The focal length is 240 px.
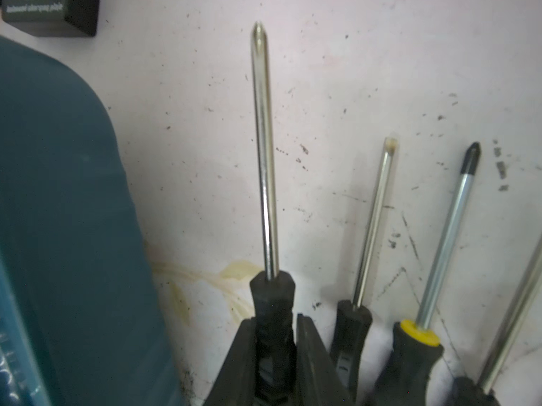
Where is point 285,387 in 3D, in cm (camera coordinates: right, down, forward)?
(0.4, 4.4, 6.2)

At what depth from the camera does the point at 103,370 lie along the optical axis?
89mm

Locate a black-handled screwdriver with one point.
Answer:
[267, 171]

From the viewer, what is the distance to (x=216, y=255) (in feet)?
0.457

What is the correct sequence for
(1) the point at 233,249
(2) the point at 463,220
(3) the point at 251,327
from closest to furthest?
(3) the point at 251,327 < (2) the point at 463,220 < (1) the point at 233,249

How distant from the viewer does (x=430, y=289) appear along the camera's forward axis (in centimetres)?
10.4

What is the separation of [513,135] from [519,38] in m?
0.035

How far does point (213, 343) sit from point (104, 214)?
0.302 ft

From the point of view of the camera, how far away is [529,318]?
0.310 ft

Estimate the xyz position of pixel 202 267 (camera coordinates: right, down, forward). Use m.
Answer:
(-0.040, 0.036, 0.143)

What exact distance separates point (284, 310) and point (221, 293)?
0.234 ft

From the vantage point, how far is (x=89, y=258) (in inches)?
3.49

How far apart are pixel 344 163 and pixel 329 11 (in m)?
0.070

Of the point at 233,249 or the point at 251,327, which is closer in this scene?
the point at 251,327

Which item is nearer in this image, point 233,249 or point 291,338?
point 291,338

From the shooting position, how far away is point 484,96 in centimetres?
9.5

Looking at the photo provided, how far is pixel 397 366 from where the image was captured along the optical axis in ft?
0.325

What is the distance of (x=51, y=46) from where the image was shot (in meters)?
0.179
